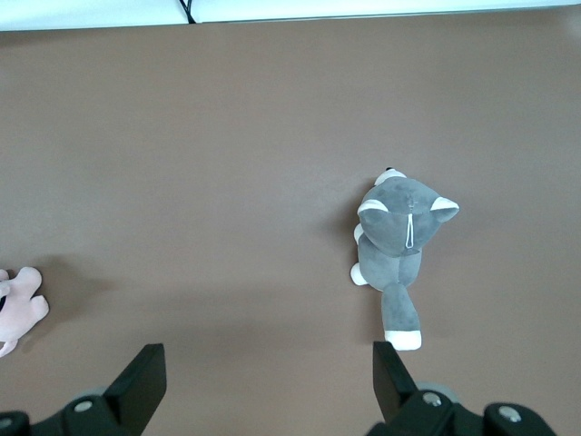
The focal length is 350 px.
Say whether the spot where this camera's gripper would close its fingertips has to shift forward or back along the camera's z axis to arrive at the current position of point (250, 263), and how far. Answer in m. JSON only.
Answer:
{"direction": "forward", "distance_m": 0.458}

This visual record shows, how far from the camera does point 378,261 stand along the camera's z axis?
1.773 feet

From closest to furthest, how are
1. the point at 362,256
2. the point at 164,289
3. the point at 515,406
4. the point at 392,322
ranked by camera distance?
the point at 515,406
the point at 392,322
the point at 362,256
the point at 164,289

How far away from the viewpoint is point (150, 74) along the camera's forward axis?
634 millimetres

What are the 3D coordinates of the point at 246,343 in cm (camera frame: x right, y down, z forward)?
(-8.2, 21.9, 61.7)

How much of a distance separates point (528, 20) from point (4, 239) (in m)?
1.029

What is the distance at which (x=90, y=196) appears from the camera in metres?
0.624

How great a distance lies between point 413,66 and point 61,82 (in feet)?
2.107

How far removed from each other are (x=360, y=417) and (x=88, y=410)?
61.8cm

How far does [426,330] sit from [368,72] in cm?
47.5

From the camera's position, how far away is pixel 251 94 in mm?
633

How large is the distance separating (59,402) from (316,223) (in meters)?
0.550

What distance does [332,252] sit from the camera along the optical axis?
0.624 meters

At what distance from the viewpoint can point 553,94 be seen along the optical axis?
2.087ft

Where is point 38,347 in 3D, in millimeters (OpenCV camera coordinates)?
(-448, 226, 614)

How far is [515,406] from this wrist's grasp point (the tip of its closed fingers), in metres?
0.099

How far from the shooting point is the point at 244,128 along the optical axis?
631mm

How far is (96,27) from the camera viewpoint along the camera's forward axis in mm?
638

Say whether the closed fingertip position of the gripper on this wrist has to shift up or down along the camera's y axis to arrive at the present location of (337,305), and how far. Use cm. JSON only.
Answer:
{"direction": "down", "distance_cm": 9.2}

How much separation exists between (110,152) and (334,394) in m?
0.588

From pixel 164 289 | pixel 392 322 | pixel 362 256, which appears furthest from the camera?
pixel 164 289

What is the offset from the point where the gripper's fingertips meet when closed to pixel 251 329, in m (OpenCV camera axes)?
(-0.061, 0.134, 0.454)

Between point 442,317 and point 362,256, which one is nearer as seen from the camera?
point 362,256

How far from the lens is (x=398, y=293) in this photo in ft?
1.741

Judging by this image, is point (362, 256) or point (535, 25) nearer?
point (362, 256)

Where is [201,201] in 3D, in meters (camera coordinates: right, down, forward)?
(-0.163, -0.032, 0.625)
